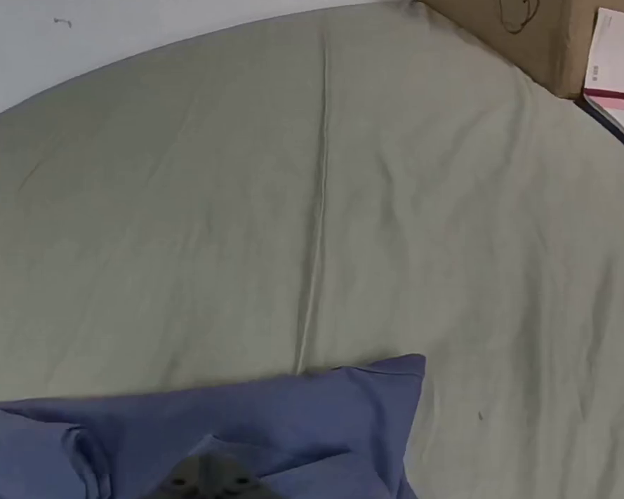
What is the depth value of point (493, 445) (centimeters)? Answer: I'd say 23.6 centimeters.
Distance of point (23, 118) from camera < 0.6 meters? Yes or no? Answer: No
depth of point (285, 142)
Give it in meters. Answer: 0.490 meters or so.
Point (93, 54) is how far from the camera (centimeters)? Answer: 88.9 centimeters, roughly.
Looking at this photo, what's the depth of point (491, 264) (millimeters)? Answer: I'd estimate 339 millimeters.
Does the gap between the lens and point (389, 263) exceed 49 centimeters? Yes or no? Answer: No
